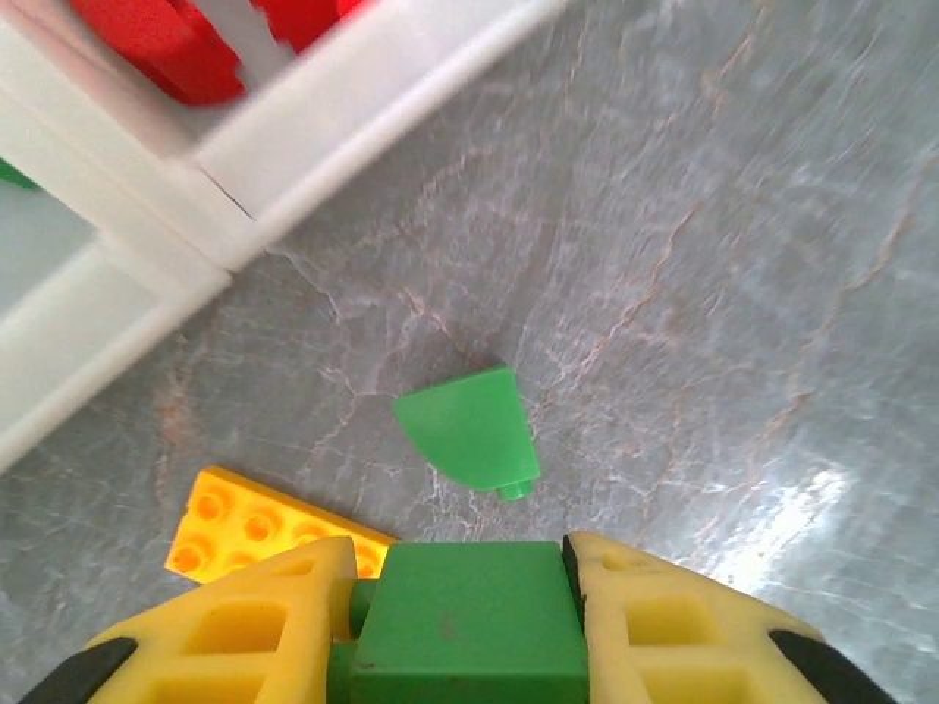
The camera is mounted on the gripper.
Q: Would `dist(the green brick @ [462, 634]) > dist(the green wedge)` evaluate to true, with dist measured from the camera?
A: no
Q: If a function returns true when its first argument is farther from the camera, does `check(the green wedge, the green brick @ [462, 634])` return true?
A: yes
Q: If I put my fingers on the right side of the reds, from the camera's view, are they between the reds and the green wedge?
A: yes
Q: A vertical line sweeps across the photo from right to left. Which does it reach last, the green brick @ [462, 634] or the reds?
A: the reds
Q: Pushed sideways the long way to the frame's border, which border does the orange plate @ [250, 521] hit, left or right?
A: right
